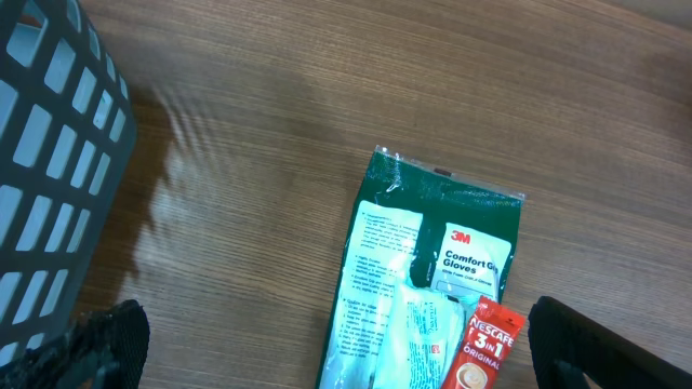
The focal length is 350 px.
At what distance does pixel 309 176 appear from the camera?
29.4cm

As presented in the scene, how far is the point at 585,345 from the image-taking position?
75 mm

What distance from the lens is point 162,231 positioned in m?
0.27

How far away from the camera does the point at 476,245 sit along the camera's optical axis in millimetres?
282

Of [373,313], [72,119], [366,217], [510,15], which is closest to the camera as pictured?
[72,119]

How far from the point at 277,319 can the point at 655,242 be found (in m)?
0.35

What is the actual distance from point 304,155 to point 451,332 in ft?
0.58

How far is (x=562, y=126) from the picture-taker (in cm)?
34.0

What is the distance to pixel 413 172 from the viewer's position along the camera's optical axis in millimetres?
295

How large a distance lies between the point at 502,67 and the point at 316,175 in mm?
216

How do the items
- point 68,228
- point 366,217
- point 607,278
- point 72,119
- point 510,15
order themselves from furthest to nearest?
point 510,15 > point 607,278 > point 366,217 > point 68,228 > point 72,119

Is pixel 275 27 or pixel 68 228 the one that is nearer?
pixel 68 228

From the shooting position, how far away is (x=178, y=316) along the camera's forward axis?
0.26 metres

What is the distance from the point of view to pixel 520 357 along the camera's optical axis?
0.28m

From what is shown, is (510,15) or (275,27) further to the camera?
(510,15)

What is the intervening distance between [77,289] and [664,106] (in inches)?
21.80

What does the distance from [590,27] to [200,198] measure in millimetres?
430

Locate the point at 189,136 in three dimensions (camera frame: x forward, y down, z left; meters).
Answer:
(0.287, -0.048, 0.129)

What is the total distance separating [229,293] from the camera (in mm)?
265

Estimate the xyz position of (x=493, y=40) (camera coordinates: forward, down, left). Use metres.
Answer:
(0.351, -0.156, -0.148)

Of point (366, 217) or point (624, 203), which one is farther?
point (624, 203)

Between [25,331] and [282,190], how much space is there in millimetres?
174

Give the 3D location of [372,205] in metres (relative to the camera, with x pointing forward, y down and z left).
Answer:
(0.283, 0.008, -0.021)
